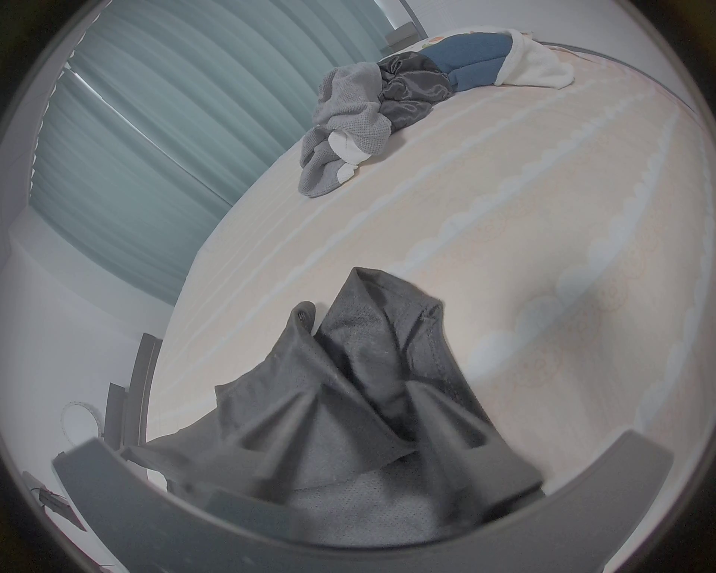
please estimate depth for the spot at (x=452, y=427)
Use millimeters.
=> 74
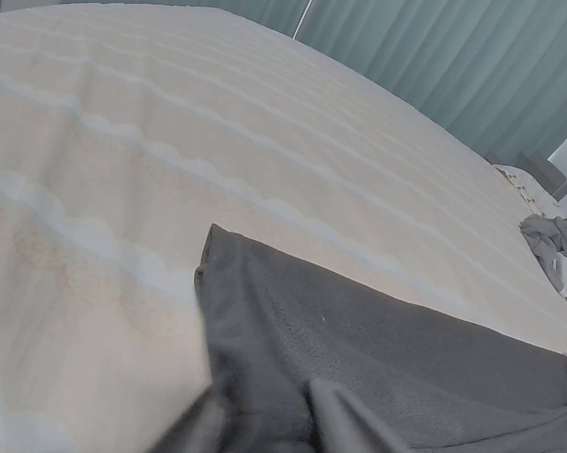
please estimate depth for the spot at (x=210, y=23)
Use millimeters.
=> 581
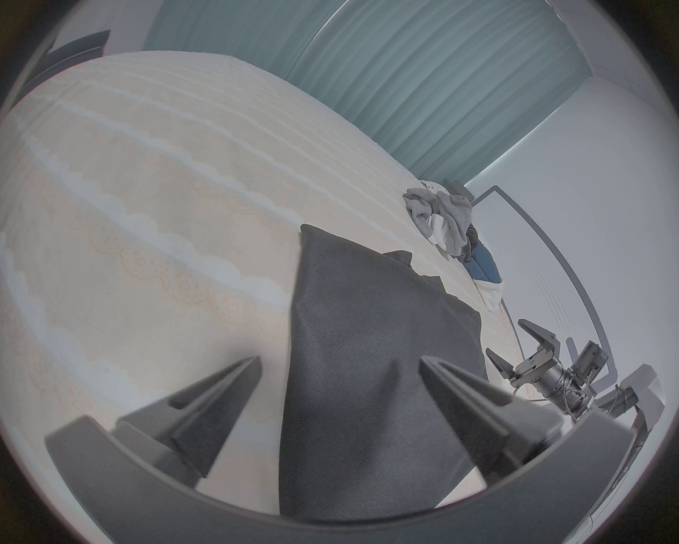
please estimate depth for the spot at (x=320, y=308)
Use millimeters.
=> 117
